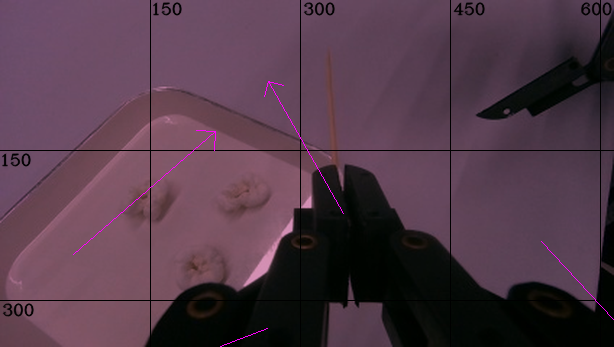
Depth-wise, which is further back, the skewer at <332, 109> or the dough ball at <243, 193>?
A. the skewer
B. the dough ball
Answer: A
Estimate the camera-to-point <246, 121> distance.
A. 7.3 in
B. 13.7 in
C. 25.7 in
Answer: A
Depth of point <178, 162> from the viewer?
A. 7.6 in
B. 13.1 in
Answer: A
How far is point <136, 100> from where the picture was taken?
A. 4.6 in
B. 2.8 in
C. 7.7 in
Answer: C
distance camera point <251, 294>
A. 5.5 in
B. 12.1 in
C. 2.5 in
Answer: C
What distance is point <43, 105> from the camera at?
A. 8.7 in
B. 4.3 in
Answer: A
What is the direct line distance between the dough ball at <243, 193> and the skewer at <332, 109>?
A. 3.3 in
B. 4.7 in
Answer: A
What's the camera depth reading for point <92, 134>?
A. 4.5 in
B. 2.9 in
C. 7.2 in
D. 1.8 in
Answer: C
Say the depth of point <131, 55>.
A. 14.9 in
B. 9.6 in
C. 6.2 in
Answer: B
